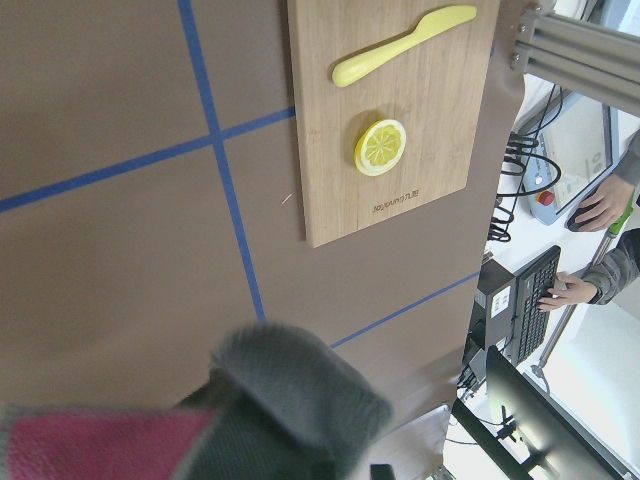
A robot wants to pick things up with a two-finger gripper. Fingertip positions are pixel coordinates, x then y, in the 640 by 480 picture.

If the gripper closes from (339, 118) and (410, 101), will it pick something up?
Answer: No

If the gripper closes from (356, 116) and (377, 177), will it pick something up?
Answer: Yes

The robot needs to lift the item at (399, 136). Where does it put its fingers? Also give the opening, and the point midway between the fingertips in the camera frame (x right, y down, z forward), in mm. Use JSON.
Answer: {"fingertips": [[351, 176], [398, 110]], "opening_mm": 86, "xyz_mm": [59, -107, 504]}

